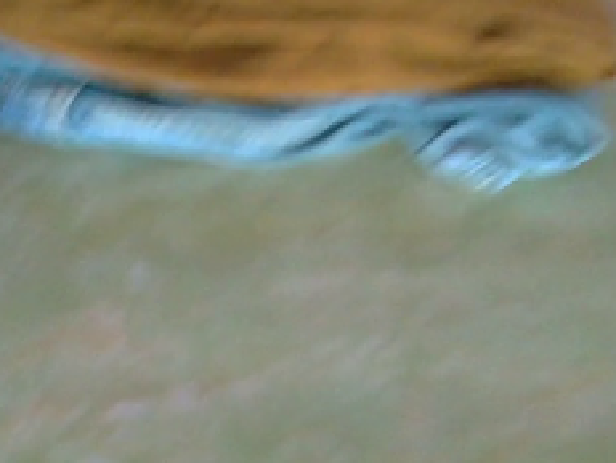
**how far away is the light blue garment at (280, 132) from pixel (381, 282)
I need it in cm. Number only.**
10.1

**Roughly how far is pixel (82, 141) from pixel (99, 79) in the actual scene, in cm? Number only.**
4.0

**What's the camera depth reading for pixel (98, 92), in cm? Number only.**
32.7

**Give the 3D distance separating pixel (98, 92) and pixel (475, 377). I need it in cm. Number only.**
24.0

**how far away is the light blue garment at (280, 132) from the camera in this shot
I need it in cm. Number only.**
31.4

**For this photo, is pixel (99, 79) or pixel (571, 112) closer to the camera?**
pixel (571, 112)

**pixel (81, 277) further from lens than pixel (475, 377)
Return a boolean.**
True

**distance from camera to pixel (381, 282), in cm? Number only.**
26.0

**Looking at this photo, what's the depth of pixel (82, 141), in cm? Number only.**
34.6

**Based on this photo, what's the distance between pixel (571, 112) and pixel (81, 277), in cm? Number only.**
23.1

